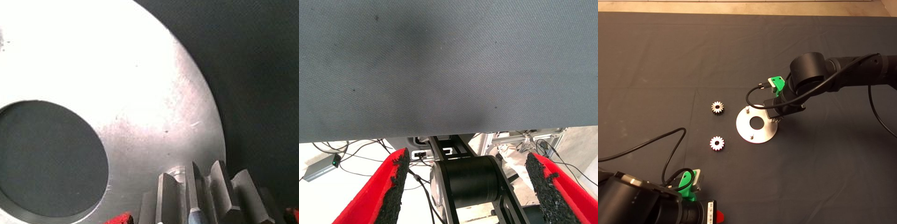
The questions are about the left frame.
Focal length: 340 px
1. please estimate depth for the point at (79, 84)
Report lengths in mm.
approx. 118mm
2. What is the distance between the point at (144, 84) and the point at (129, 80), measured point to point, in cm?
approx. 0.5cm
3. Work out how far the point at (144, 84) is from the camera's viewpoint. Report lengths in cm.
approx. 11.6cm
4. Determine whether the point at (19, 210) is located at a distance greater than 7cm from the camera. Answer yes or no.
yes
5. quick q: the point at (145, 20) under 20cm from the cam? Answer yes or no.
yes
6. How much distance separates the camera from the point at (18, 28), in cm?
approx. 11.7cm
